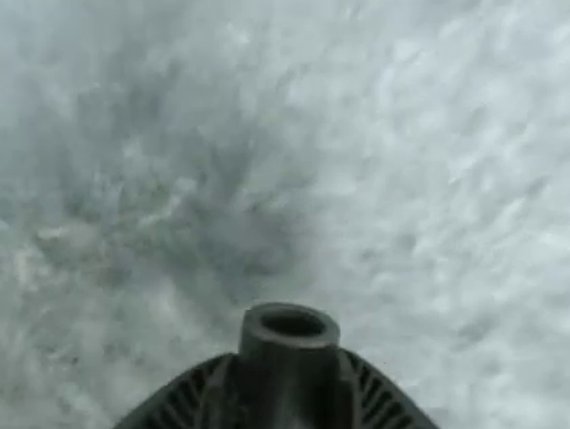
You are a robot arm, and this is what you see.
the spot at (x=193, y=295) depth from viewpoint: 6.6 inches
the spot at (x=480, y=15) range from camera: 6.4 inches
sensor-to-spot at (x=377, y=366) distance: 6.3 inches
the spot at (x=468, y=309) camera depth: 6.2 inches
